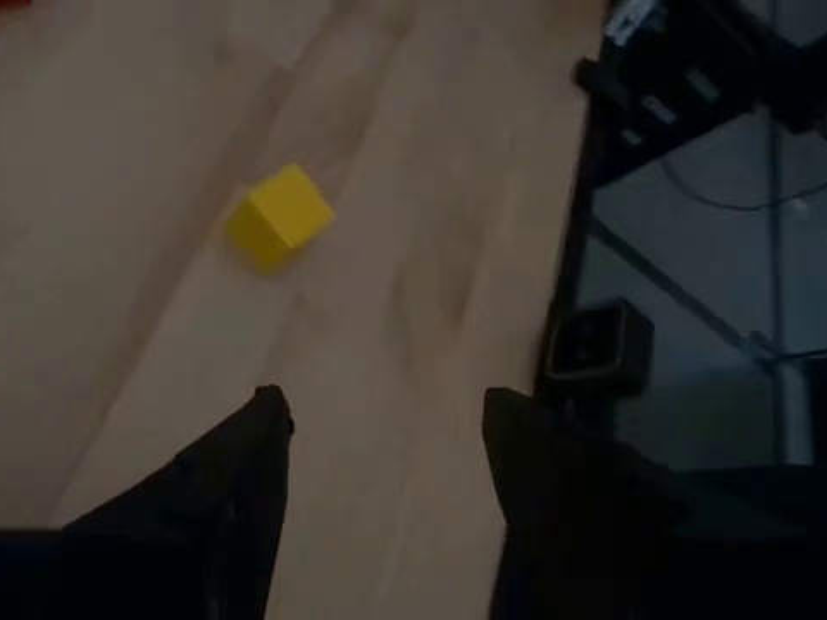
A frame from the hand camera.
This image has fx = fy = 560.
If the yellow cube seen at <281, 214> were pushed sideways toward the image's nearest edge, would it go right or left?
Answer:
Left
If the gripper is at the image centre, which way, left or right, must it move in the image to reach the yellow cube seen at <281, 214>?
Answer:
Left
